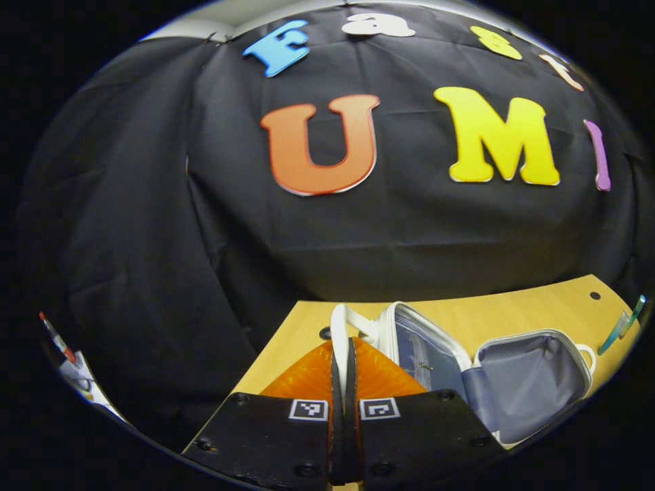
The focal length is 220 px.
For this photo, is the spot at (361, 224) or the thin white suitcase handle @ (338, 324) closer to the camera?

The thin white suitcase handle @ (338, 324) is in front.

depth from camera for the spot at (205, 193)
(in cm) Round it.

Close to 55 cm.

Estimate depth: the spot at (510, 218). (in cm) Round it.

Roughly 40 cm from the viewpoint.

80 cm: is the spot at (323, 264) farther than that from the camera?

nope

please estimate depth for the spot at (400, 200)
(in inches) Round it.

Roughly 19 in.

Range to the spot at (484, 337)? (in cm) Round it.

34 cm from the camera.

